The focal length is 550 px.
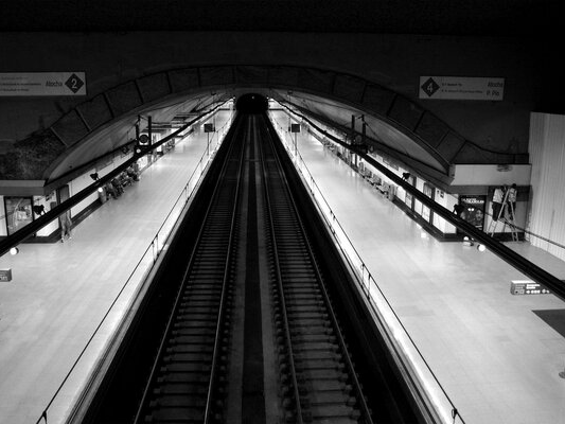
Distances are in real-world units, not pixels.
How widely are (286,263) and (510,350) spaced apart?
5.30m

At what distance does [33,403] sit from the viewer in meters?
7.35

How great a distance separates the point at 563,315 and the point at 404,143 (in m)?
6.62

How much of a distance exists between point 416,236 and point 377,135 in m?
5.21

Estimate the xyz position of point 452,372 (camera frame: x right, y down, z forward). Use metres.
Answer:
(2.53, 2.39, 8.23)

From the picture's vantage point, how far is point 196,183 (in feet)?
70.9

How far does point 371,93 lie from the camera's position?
37.9 ft

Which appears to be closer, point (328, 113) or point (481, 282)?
point (481, 282)

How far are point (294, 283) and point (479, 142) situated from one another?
5.59 meters

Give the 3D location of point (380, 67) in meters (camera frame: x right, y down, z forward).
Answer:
(2.03, -3.01, 11.46)

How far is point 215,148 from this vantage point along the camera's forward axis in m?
32.6

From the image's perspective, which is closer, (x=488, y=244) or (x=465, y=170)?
(x=488, y=244)

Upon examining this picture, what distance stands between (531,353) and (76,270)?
944cm

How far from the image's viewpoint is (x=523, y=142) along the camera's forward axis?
13328 mm

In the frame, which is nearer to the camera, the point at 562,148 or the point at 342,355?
the point at 342,355

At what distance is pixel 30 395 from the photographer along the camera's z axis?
24.7 ft

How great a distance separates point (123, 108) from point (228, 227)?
224 inches

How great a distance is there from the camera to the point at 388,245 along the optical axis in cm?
1438

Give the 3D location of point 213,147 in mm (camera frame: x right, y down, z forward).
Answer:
(-4136, -3849, 32912)

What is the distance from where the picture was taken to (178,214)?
17111mm

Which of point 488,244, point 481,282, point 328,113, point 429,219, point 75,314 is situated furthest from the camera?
point 328,113

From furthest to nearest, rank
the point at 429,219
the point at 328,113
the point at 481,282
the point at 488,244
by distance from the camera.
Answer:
the point at 328,113 → the point at 429,219 → the point at 481,282 → the point at 488,244

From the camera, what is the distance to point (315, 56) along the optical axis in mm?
11230
